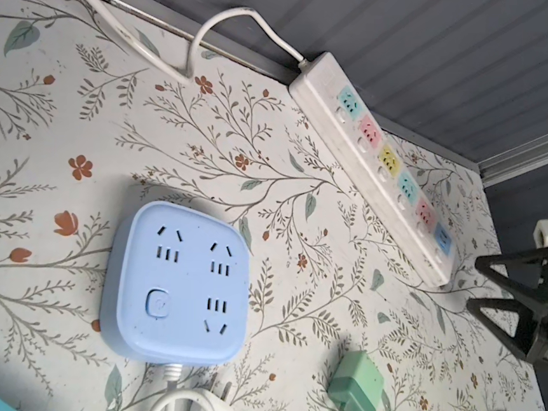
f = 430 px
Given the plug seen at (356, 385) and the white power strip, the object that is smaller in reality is the plug.
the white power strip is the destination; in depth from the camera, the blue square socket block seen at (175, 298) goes farther
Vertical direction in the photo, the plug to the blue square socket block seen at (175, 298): up.
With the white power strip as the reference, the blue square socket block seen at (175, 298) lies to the left in the picture.
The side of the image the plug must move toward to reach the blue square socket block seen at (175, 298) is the left.
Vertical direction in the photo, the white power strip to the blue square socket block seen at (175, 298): down.
